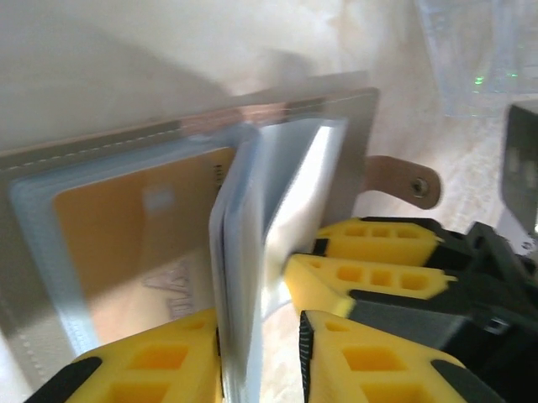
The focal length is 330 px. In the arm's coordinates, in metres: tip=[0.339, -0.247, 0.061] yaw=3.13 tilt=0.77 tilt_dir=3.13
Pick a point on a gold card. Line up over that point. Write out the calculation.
Gold card: pixel (135, 228)
Where the gripper would land: (197, 270)
Offset right in the picture ≈ -0.018 m
Offset up in the picture ≈ 0.024 m
Picture right, in the arm's axes = (cos(yaw), sin(yaw)) = (cos(3.13), sin(3.13)) = (-1.000, 0.012)
Picture up, in the arm's axes = (-sin(yaw), cos(yaw)) = (-0.012, -1.000)
Move = offset right · picture right + offset up · picture up = -0.018 · (-1.000, 0.012) + 0.024 · (-0.012, -1.000) = (0.018, -0.024) m
Goal = tip + move = (0.339, -0.247) + (0.018, -0.024) = (0.357, -0.271) m
Length of the move = √(0.018² + (-0.024)²) = 0.030 m
Already lined up (within 0.02 m)? 0.030 ≥ 0.02, so no
